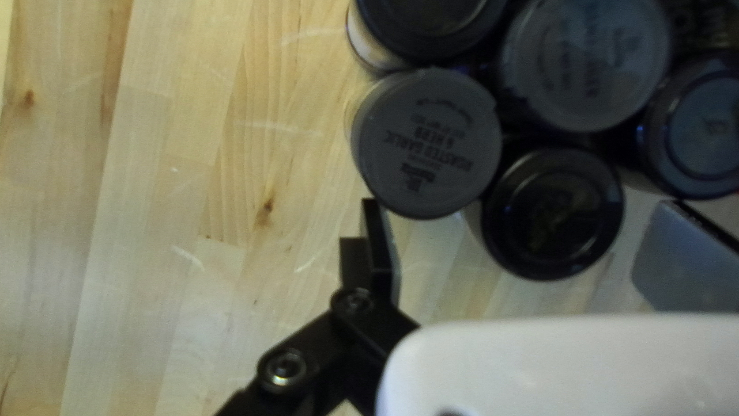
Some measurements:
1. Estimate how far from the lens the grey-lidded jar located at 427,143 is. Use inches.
approximately 5.2 inches
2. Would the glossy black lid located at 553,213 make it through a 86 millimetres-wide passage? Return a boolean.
true
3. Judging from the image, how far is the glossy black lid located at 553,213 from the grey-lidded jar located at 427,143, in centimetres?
approximately 4.7 centimetres
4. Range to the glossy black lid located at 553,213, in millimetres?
approximately 143 millimetres
